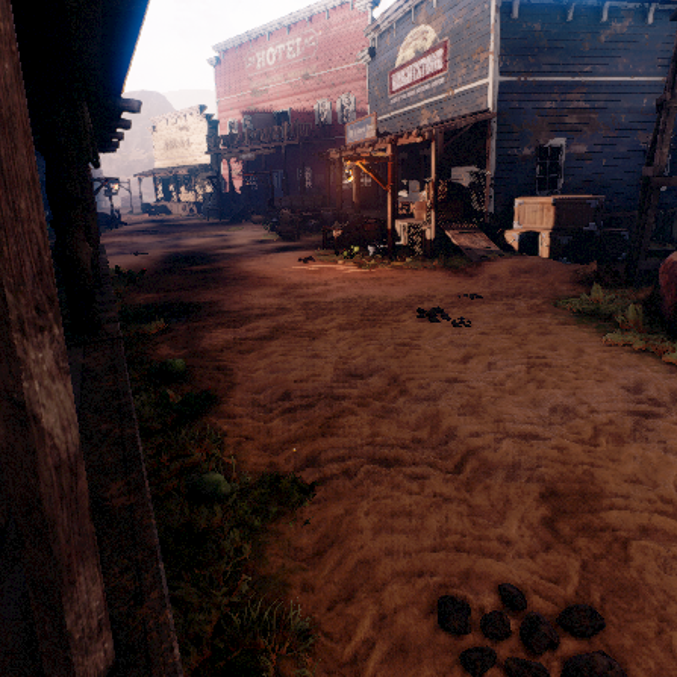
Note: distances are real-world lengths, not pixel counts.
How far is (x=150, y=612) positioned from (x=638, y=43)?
18.4 meters

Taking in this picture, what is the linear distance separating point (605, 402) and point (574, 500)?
1.98 meters

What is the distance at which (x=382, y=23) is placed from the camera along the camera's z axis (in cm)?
1882

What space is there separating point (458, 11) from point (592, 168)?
6.41 metres

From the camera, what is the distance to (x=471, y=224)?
14219 mm

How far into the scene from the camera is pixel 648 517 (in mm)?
3768

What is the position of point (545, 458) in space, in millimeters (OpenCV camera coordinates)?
(1822, 1027, 4529)

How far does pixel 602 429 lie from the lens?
5.00 metres

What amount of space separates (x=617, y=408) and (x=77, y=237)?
5953 millimetres

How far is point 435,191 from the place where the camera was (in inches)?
530

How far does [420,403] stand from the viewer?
5.60 metres

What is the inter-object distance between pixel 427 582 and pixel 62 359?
275 centimetres

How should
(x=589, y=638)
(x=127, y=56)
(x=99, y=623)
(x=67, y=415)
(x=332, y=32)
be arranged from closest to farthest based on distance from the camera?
(x=67, y=415), (x=99, y=623), (x=589, y=638), (x=127, y=56), (x=332, y=32)

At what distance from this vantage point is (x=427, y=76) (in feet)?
53.8

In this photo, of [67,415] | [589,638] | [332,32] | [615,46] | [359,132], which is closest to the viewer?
[67,415]

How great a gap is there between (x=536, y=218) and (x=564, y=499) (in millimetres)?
11042

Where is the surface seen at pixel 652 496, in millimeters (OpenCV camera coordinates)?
(2399, 1181, 4013)

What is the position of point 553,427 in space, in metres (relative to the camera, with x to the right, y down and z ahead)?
(2.11, 0.85, 5.03)

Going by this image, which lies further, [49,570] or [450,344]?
[450,344]

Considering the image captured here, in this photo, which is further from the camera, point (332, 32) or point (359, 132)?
point (332, 32)

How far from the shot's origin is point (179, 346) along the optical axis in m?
7.66

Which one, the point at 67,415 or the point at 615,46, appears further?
the point at 615,46

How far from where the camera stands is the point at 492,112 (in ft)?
43.5
